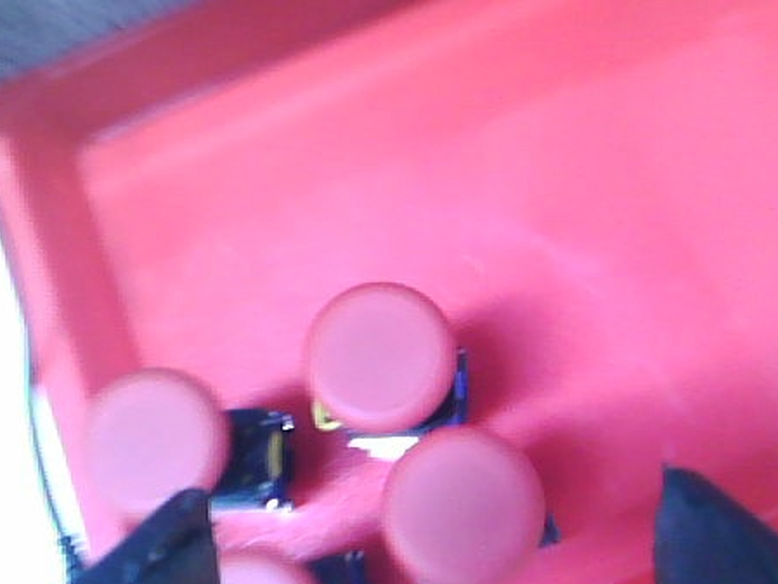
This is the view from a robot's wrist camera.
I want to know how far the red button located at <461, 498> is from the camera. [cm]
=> Roughly 19.6 cm.
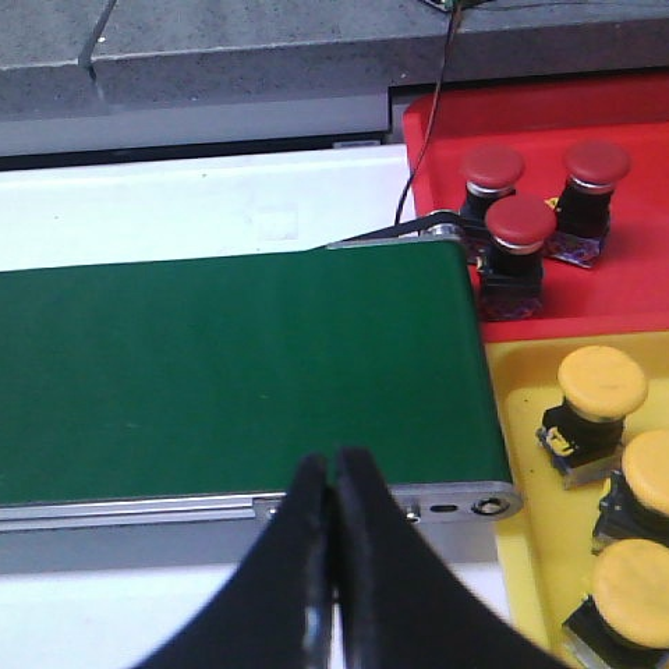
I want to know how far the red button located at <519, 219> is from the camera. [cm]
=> Roughly 37.8 cm.
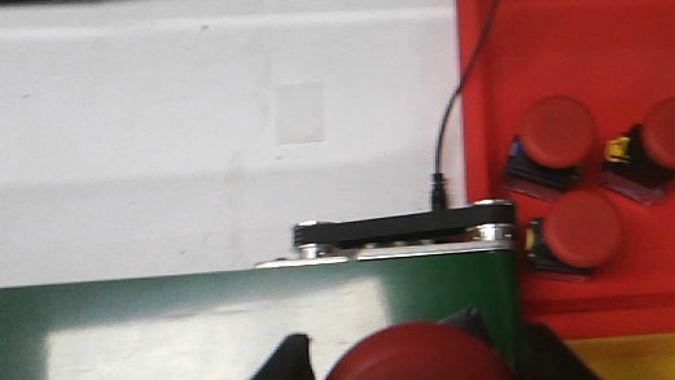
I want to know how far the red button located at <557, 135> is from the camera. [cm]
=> Roughly 31.5 cm.
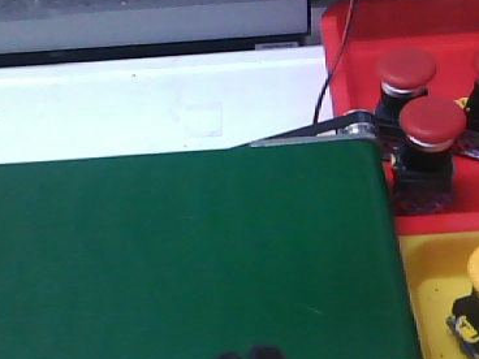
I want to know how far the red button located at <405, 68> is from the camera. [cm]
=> Roughly 40.8 cm.
